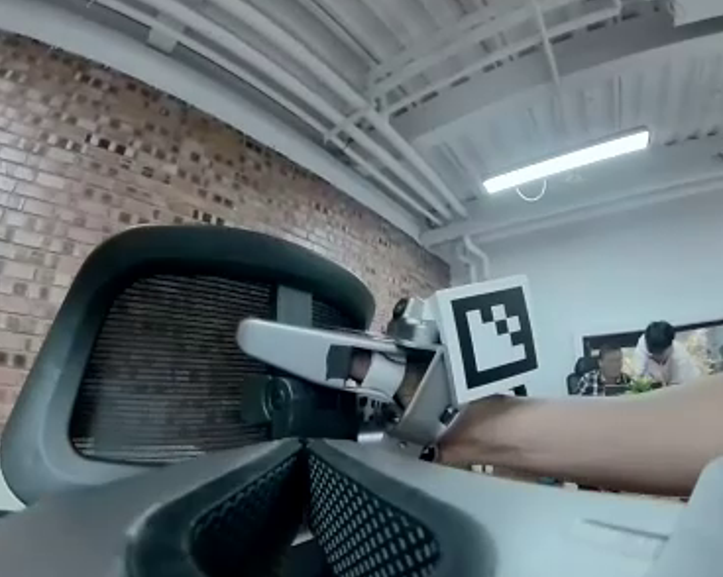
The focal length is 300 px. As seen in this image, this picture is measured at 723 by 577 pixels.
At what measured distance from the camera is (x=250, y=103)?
1528 millimetres

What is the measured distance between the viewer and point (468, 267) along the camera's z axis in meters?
3.523

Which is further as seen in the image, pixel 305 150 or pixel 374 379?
pixel 305 150

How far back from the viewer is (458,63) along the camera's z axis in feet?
5.499

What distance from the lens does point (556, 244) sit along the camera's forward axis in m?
2.942

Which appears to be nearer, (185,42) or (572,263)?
(185,42)

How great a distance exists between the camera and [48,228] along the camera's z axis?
2.229 ft

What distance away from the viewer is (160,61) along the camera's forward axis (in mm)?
1080

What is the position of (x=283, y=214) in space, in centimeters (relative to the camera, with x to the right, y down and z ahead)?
(-43.4, -42.6, 162.5)

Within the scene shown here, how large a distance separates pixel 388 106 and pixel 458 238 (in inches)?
61.39

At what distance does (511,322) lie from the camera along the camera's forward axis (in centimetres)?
16.5

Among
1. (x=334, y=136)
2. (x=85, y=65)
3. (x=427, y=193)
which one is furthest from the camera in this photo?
(x=427, y=193)

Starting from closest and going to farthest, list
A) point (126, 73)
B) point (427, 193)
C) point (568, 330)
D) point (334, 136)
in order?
1. point (126, 73)
2. point (334, 136)
3. point (427, 193)
4. point (568, 330)

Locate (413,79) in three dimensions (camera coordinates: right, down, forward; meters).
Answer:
(0.393, -1.411, 1.809)

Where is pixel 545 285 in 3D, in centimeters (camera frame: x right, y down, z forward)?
(191.1, -4.3, 293.0)

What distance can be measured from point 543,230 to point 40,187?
3915 mm

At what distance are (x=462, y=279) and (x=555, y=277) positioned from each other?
3.417 feet

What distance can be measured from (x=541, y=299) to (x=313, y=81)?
112.28 inches

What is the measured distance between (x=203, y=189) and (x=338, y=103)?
1.094 m

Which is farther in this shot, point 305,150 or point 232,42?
point 305,150

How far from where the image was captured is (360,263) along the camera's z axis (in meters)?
2.151

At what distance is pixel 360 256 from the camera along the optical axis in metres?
2.166

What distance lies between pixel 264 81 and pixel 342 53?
1.825 feet
